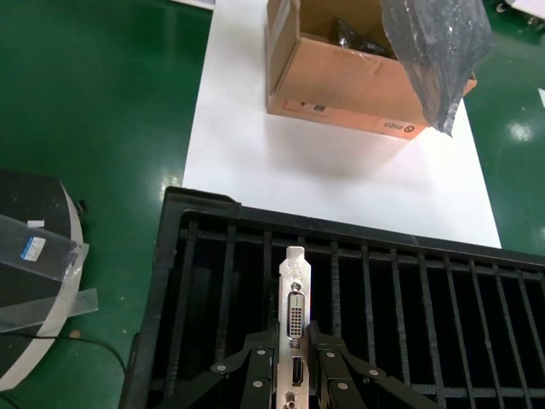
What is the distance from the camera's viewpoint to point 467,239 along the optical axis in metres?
0.618

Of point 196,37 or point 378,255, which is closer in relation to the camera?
point 378,255

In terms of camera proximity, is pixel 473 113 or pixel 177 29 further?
pixel 473 113

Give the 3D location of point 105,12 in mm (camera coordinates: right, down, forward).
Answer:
(-760, -872, 1482)

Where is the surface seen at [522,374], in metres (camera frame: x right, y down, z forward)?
(0.288, 0.195, 0.383)

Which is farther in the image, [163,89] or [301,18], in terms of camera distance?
[163,89]

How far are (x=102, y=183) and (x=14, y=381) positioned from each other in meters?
0.628

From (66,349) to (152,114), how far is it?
88.0cm

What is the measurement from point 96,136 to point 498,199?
197.7 centimetres

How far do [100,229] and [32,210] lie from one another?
0.274 m

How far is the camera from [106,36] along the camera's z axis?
142.9 cm

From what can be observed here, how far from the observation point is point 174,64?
1.478 meters

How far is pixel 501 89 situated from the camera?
7.343 feet

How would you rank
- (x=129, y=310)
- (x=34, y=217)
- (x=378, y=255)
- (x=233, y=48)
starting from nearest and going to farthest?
(x=378, y=255)
(x=233, y=48)
(x=34, y=217)
(x=129, y=310)

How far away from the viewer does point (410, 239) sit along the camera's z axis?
1.312 feet

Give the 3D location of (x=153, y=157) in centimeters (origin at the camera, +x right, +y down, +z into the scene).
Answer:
(-45.7, -18.7, 126.2)

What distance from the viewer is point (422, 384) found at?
1.160 ft

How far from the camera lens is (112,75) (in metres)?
1.356

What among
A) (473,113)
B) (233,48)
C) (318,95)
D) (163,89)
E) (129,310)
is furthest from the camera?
(473,113)

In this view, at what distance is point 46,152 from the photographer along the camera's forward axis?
114.8 centimetres

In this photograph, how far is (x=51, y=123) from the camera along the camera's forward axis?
119.7cm

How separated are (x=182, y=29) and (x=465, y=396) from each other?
1737 millimetres

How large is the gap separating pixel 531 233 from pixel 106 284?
2056 millimetres
